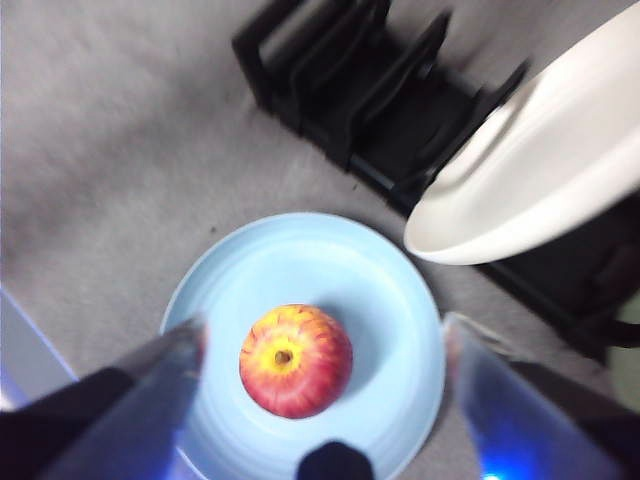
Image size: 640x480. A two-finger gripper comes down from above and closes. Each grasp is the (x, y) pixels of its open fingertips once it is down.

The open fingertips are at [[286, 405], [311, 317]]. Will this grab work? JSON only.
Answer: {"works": false, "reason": "too_narrow"}

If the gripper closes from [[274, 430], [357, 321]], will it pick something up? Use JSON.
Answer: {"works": true}

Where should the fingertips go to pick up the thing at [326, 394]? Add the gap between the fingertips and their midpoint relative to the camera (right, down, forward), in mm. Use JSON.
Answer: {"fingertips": [[284, 435], [313, 292]], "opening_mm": 89, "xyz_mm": [-18, 78, 288]}

